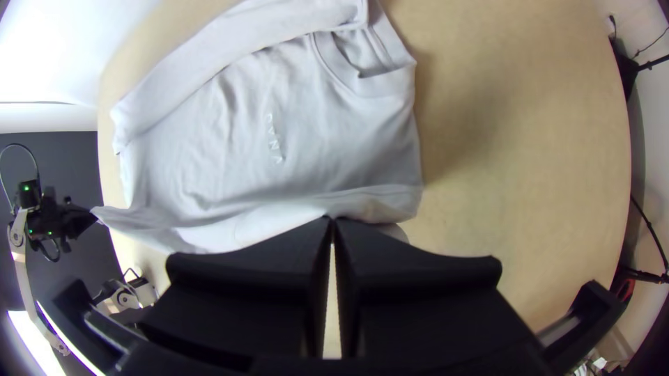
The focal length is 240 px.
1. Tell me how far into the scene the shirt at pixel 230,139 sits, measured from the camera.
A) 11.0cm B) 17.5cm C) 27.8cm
C)
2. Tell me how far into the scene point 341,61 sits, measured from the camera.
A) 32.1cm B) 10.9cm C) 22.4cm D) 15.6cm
C)
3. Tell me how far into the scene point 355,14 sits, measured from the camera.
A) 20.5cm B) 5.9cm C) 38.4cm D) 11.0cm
A)
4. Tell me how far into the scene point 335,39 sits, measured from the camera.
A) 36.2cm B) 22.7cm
B)
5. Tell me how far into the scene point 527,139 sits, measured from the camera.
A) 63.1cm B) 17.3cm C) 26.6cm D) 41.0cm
B)
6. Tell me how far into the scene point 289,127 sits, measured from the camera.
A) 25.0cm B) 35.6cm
A)
